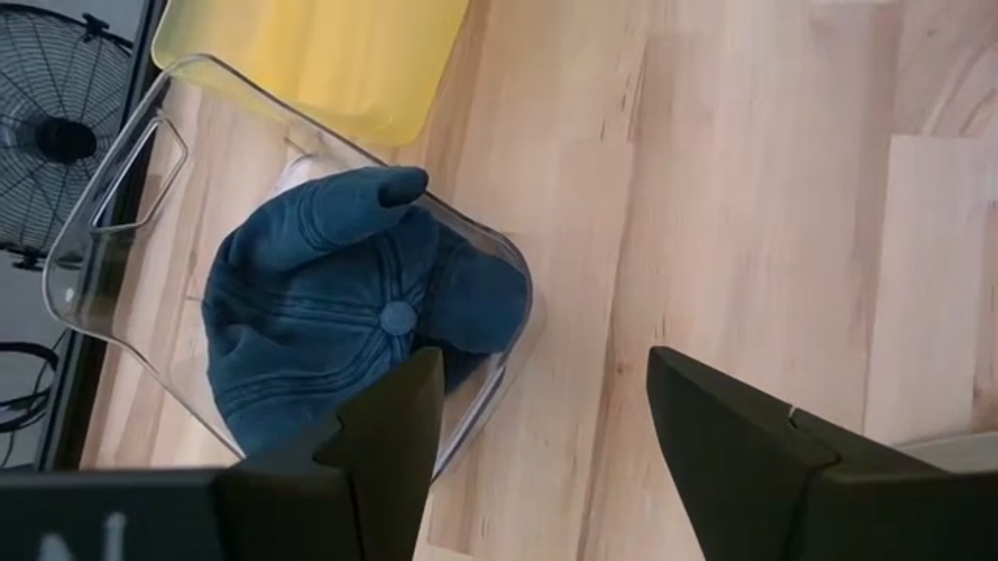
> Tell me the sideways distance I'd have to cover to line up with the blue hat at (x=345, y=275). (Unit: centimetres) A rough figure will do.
Left: 9 cm.
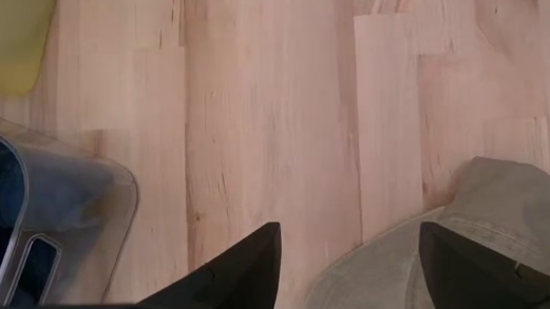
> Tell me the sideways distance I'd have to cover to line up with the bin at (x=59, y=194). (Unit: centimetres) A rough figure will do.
Left: 17 cm.
